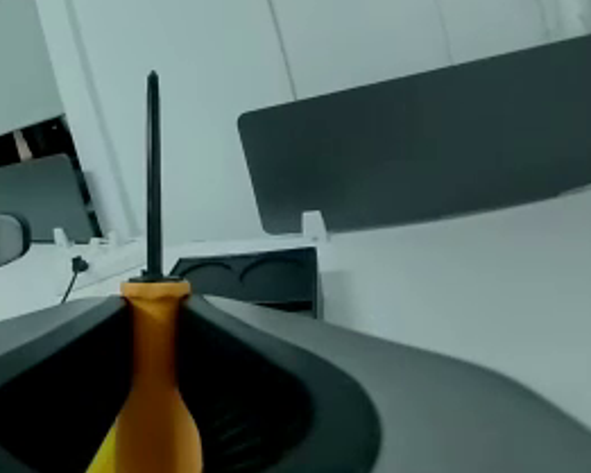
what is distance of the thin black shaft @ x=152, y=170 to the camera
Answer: I'd estimate 11.6 cm.
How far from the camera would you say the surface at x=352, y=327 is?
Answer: Depth: 46.2 cm.
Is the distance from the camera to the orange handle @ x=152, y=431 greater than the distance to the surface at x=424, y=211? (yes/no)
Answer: No.
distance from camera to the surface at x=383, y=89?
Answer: 52.6 cm.
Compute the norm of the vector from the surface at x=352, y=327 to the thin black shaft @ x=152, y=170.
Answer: It's about 39.0 cm.
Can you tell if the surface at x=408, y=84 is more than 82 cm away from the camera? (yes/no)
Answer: No.
